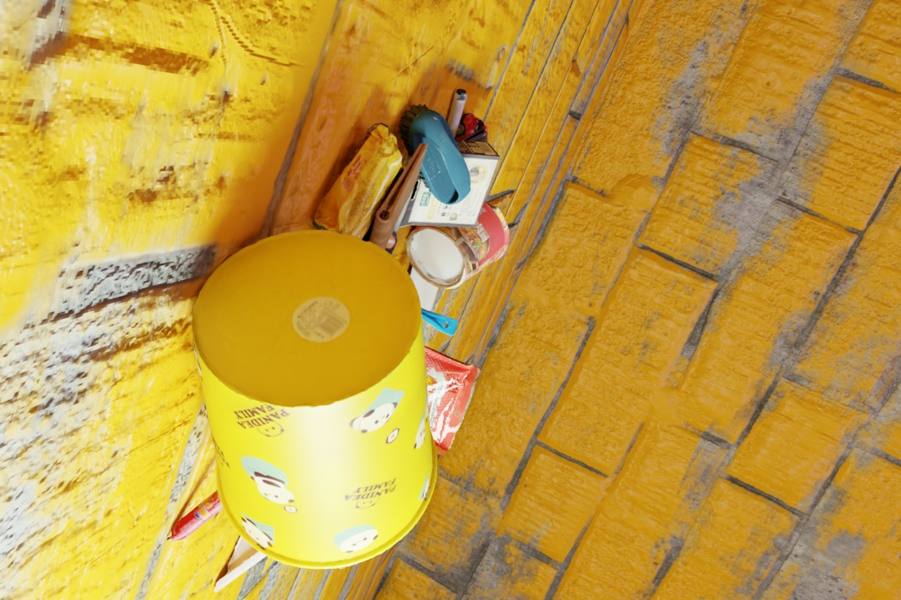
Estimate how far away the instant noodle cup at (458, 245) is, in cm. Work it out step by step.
Opposite edges: (411, 266), (509, 230)
Physical size across the view ≈ 15.9 cm
Apparent size = √((509 - 411)² + (266 - 230)²) = 104 px
Focal length ≈ 770 px
Distance from the camera = focal length · physical size / apparent size = 770 · 15.9 / 104 = 117.7 cm
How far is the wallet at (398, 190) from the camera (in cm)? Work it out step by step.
Opposite edges: (419, 144), (380, 247)
Physical size across the view ≈ 12.7 cm
Apparent size = √((419 - 380)² + (247 - 144)²) = 110 px
Distance from the camera = focal length · physical size / apparent size = 770 · 12.7 / 110 = 88.9 cm
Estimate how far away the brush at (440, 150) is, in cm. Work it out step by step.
Opposite edges: (411, 106), (460, 200)
Physical size across the view ≈ 12.8 cm
Apparent size = √((460 - 411)² + (200 - 106)²) = 106 px
Distance from the camera = focal length · physical size / apparent size = 770 · 12.8 / 106 = 93.0 cm
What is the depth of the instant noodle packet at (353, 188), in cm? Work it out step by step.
Opposite edges: (385, 124), (328, 230)
Physical size across the view ≈ 12.7 cm
Apparent size = √((385 - 328)² + (230 - 124)²) = 120 px
Distance from the camera = focal length · physical size / apparent size = 770 · 12.7 / 120 = 81.5 cm
